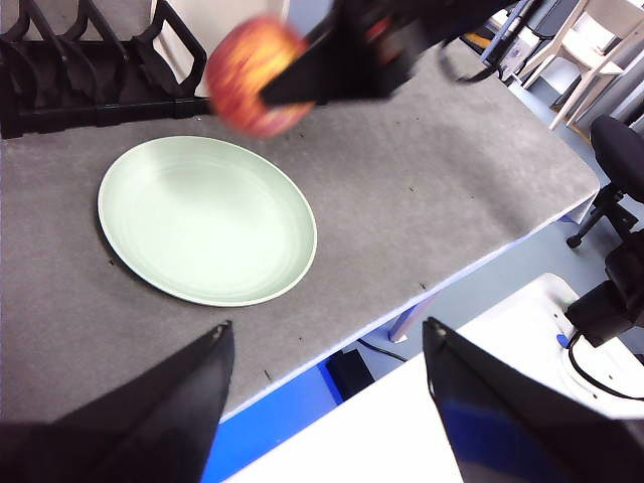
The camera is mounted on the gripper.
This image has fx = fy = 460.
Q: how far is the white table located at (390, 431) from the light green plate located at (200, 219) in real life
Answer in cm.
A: Approximately 25.8 centimetres.
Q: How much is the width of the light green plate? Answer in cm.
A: About 19.8 centimetres.
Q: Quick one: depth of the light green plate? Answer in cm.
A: 43.7 centimetres from the camera.
